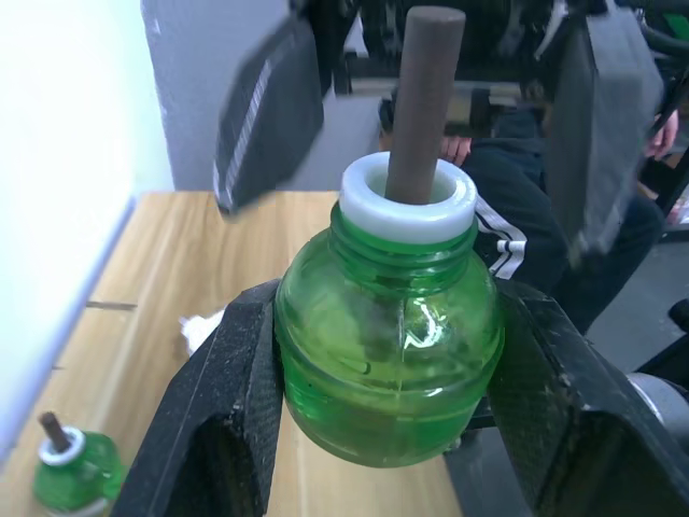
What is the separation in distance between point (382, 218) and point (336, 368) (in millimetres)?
26

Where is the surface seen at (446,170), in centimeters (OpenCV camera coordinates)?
(1.7, -1.5, 7.1)

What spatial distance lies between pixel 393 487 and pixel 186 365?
0.769ft

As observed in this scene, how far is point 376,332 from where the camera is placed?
0.068m

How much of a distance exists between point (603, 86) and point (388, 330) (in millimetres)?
60

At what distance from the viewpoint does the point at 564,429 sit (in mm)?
60

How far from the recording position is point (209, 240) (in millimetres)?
477

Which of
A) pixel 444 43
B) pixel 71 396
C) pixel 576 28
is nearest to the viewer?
pixel 444 43

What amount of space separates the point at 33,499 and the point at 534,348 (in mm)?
308

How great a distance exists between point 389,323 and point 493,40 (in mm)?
86

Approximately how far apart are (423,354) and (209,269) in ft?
1.308

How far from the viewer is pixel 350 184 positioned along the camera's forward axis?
67 mm

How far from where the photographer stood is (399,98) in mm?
62

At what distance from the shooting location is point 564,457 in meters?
0.061

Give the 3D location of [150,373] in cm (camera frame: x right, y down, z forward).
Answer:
(-15.0, 9.0, 32.7)

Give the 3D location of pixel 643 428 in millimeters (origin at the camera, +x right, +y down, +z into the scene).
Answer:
(40, 23, 55)

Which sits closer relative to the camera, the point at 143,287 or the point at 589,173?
the point at 589,173

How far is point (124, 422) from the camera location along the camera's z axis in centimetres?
29.1

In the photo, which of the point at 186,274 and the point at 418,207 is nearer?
the point at 418,207

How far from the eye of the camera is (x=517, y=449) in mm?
72

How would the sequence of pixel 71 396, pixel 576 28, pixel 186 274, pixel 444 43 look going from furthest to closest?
pixel 186 274, pixel 71 396, pixel 576 28, pixel 444 43

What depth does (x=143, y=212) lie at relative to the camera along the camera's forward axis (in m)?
0.515

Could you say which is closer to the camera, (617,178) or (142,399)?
(617,178)
